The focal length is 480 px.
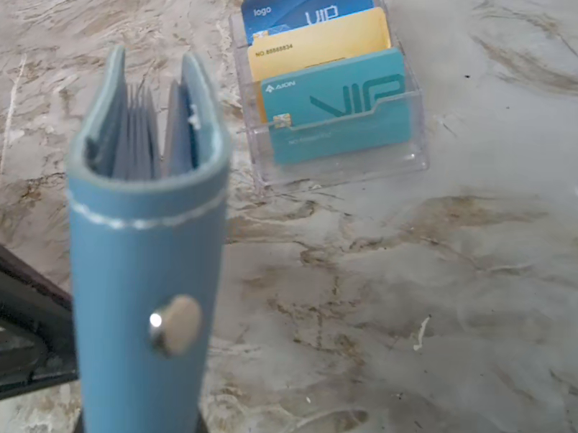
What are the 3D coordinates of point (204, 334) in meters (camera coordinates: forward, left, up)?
(0.053, 0.009, -0.012)

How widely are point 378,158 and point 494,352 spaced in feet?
0.38

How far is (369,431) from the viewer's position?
0.848 feet

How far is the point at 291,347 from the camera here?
281 millimetres

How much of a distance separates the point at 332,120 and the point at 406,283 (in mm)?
101

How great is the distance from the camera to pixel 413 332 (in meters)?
0.28

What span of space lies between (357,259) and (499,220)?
7.6cm

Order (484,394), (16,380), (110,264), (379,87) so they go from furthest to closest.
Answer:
(379,87) → (484,394) → (16,380) → (110,264)

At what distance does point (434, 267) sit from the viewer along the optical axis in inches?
11.83

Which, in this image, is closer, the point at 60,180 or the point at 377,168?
the point at 377,168

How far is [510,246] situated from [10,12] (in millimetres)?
583

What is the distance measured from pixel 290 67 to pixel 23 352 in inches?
9.98

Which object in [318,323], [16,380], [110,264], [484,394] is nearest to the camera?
[110,264]

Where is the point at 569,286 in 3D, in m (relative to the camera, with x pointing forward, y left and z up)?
(0.291, -0.126, -0.028)

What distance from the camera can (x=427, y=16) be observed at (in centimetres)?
41.6

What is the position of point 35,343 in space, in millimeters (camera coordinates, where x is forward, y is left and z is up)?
(123, 68, -33)

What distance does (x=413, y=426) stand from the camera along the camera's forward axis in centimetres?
25.9

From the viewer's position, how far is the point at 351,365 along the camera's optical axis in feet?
0.90

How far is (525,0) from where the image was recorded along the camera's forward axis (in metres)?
0.41

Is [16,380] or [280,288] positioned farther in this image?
[280,288]

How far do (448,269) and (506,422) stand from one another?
0.228ft

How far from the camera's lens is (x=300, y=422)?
0.26 metres

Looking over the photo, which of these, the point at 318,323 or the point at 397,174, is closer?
the point at 318,323
